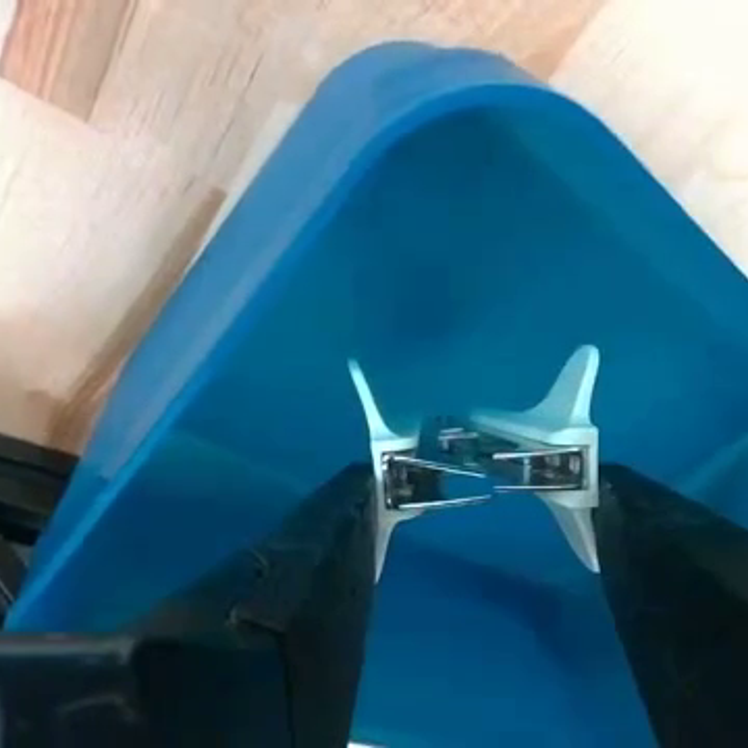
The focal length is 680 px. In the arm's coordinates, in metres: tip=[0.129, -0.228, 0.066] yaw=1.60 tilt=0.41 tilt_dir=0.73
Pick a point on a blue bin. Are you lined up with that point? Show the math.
Blue bin: pixel (453, 237)
Going straight down, the gripper lands at: (387, 296)
Error right in the picture ≈ 0.015 m
Error up in the picture ≈ 0.014 m
Picture right, in the arm's axes = (cos(yaw), sin(yaw)) = (cos(1.60), sin(1.60)) = (-0.029, 1.000)
Picture up, in the arm's axes = (-sin(yaw), cos(yaw)) = (-1.000, -0.029)
Move = error right × picture right + error up × picture up = 0.015 × (-0.029, 1.000) + 0.014 × (-1.000, -0.029) = (-0.014, 0.015) m
Goal = tip + move = (0.129, -0.228) + (-0.014, 0.015) = (0.115, -0.213) m
Distance to move = √((-0.014)² + 0.015²) = 0.021 m
Lined up (within 0.02 m)? 0.021 ≥ 0.02, so no
